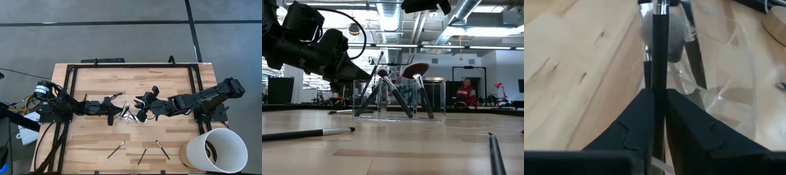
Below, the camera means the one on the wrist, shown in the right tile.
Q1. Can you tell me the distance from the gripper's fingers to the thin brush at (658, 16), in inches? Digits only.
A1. 1.4

